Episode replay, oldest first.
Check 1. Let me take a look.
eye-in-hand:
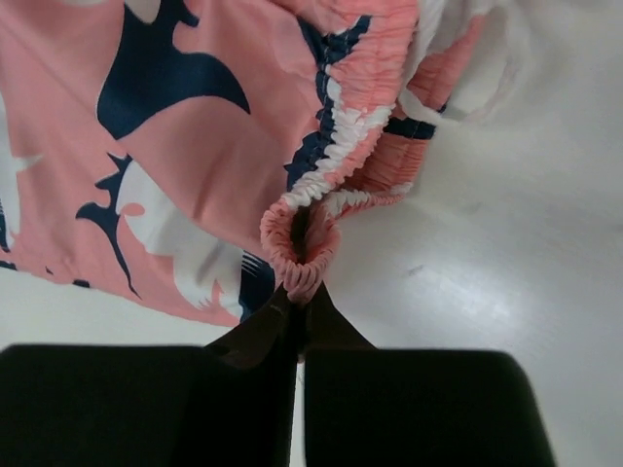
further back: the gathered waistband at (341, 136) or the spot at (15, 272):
The spot at (15, 272).
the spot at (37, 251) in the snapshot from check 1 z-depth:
22.0 centimeters.
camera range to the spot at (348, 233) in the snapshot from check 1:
16.8 centimeters.
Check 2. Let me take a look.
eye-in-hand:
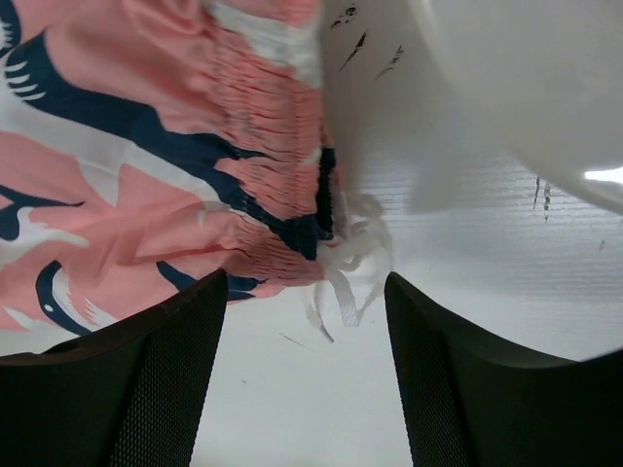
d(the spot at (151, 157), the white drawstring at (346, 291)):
11.4 centimeters.
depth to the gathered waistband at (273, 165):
12.6 centimeters.
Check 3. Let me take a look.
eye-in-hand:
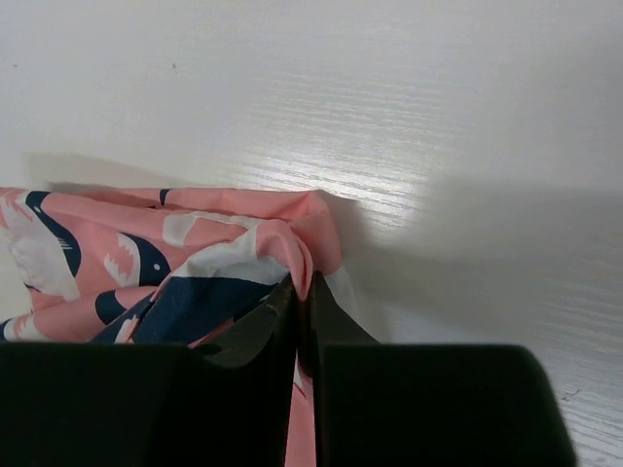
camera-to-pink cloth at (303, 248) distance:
14.3 centimeters.
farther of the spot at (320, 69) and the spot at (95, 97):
The spot at (95, 97).
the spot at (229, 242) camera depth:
15.8 centimeters.
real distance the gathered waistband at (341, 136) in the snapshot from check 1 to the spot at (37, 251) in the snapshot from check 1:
19.7 centimeters.
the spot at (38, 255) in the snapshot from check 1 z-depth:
22.1 centimeters.
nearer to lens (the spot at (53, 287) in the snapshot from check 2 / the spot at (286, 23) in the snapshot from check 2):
The spot at (286, 23) in the snapshot from check 2.
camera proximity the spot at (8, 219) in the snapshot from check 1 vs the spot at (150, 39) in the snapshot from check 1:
The spot at (150, 39) in the snapshot from check 1.
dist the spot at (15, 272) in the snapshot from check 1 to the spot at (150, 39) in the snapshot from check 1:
18.3 centimeters.
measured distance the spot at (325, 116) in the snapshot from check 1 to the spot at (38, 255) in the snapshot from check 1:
19.4 centimeters.
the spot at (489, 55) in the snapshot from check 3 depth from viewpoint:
13.0 centimeters.
